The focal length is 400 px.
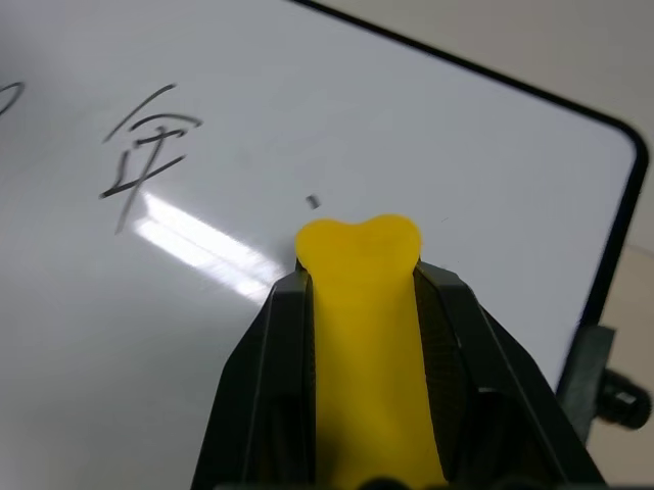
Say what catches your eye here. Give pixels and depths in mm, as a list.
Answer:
- bright yellow eraser (363, 338): 93 mm

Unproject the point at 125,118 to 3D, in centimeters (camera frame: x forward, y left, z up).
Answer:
(14.8, 7.3, 4.7)

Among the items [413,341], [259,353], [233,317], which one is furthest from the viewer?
[233,317]

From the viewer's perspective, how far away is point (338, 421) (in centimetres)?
8.8

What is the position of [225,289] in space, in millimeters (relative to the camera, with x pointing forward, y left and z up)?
(126, 30, -14)

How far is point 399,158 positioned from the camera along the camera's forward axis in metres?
0.143

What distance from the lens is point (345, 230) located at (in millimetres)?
105

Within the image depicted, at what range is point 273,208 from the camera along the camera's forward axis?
0.444ft

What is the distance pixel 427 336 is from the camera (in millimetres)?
86

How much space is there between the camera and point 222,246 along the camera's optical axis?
131mm

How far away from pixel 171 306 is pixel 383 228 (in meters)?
0.069

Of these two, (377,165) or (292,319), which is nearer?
(292,319)

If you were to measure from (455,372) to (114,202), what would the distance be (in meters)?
0.120

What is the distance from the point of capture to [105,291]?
0.410 feet

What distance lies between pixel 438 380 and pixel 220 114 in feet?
0.394

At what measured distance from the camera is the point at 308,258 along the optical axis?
102 mm

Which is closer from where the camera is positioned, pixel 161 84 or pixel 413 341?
pixel 413 341
